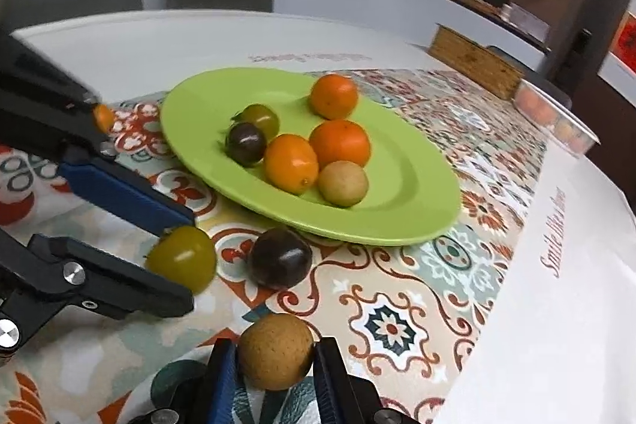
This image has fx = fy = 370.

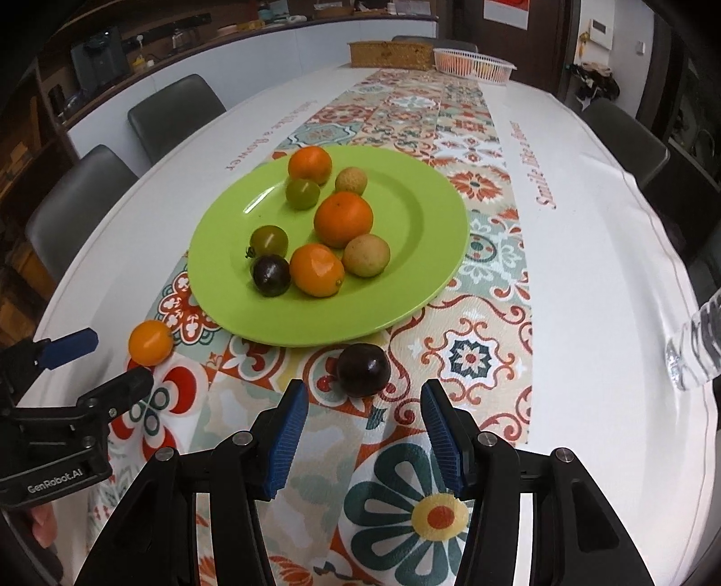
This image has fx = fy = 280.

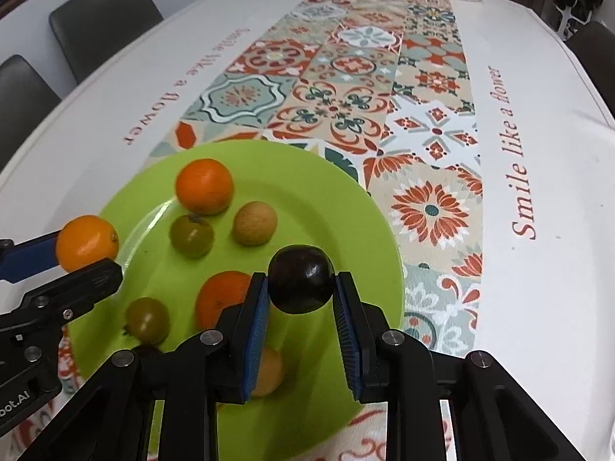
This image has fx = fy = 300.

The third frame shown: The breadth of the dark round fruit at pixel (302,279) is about 0.027m.
